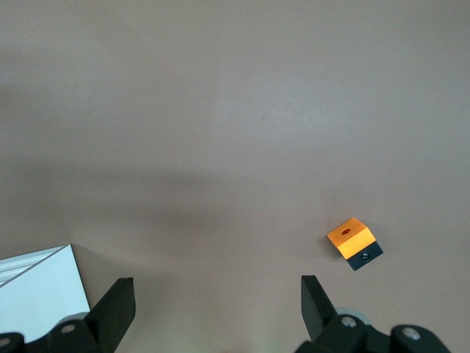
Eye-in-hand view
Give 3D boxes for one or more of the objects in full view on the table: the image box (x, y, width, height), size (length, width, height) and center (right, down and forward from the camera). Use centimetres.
orange and black block: [327, 218, 56, 53]; [7.5, 7.3, 7.3]; [25.1, 13.9, 60.3] cm

